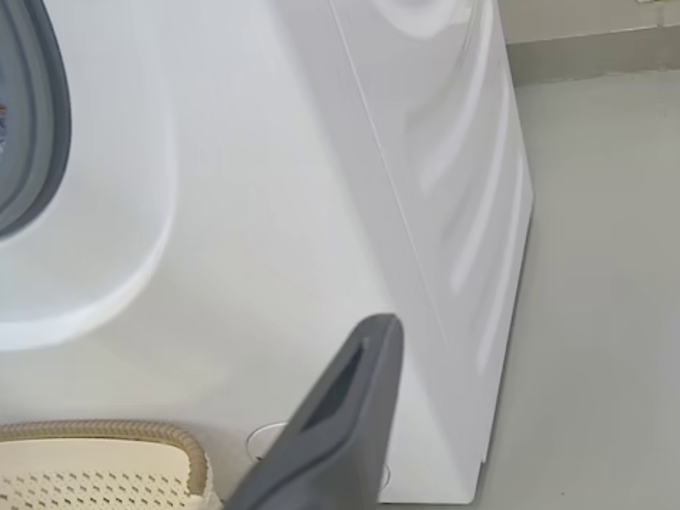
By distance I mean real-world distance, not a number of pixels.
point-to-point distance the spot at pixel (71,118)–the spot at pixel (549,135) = 70.7 cm
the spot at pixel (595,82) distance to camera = 103.0 cm
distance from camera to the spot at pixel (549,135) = 96.3 cm
